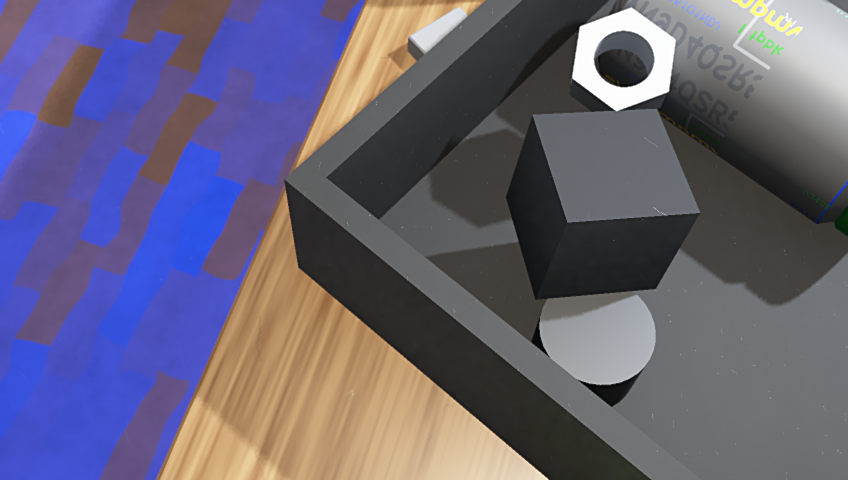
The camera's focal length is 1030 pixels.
Q: Check whether the distance from the camera to the cylinder at pixel (598, 340) is below 18 centimetres.
A: nope
Q: Check whether the distance from the camera to the nut at pixel (632, 40) is below 20 centimetres.
A: nope
Q: Check whether the distance from the camera to the spot at pixel (202, 360) is below 80 centimetres.
A: nope
